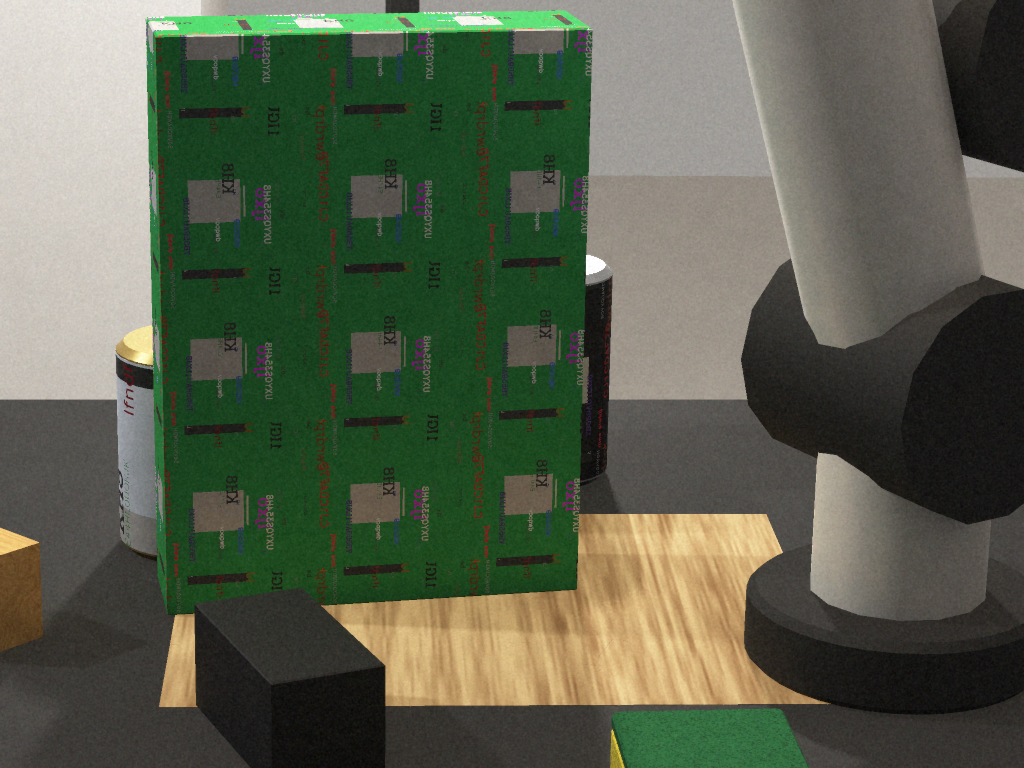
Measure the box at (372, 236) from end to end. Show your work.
True size ≈ 28.7 cm
Opposite edges: (369, 14), (378, 601)
Size in pixels = √((378 - 369)² + (601 - 14)²) = 587 px
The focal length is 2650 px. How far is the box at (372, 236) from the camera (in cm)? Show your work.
Depth = focal length × true size / size in pixels = 2650 × 28.7 / 587 = 129.6 cm
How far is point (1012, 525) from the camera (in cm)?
143.4
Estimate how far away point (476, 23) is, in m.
1.253
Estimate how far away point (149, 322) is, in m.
2.810
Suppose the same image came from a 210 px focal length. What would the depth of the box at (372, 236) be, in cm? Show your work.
Depth = focal length × true size / size in pixels = 210 × 28.7 / 587 = 10.3 cm
